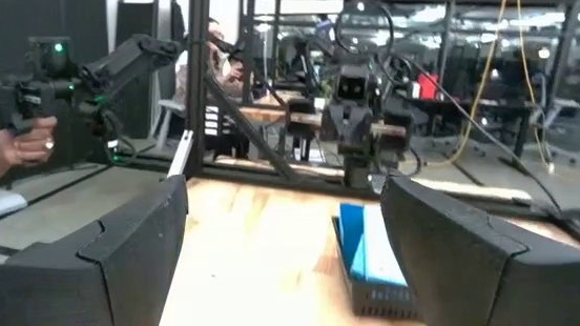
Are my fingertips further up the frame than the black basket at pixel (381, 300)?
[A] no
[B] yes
B
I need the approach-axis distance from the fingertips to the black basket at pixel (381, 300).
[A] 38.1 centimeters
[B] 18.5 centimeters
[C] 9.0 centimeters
B
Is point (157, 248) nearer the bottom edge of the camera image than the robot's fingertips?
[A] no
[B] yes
B
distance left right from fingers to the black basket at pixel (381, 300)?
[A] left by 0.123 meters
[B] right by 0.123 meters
B
